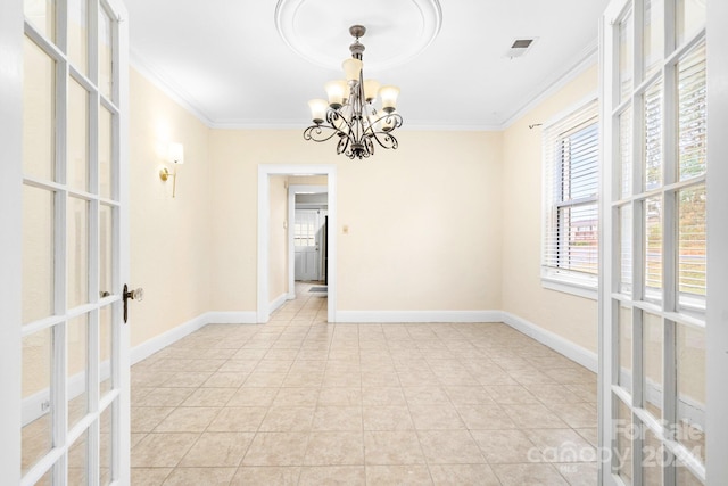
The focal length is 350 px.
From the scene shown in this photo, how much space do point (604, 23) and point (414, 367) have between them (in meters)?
2.58

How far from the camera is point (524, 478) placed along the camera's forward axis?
5.19 ft

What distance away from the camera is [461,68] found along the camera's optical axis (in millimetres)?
3238

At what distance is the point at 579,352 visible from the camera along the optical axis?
3064 millimetres

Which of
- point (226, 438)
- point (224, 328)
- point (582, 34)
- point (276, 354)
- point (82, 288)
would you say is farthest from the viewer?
point (224, 328)

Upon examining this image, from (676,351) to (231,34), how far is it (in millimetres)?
3195

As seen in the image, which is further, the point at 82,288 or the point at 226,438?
the point at 226,438

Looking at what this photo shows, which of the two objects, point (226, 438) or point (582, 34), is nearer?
point (226, 438)

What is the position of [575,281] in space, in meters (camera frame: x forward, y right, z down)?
(3.21, 1.93, 0.35)

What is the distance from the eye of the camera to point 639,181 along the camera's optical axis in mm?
1188

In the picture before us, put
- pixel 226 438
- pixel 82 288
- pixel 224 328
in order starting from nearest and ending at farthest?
pixel 82 288 < pixel 226 438 < pixel 224 328

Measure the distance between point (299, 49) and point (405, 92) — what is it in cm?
131

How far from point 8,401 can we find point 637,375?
166 cm

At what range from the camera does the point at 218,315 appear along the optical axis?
4.57 meters

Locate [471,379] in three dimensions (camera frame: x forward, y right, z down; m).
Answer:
(2.73, 0.84, 1.06)

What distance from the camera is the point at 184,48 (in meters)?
2.91

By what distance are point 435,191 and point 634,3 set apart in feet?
11.3

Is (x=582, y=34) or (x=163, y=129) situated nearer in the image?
(x=582, y=34)

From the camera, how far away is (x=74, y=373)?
0.99m

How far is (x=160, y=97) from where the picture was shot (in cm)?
346

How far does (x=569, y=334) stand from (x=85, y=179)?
364 cm

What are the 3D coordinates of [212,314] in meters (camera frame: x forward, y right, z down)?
(4.56, -1.97, 0.93)

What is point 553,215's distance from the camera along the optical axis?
3.59 metres
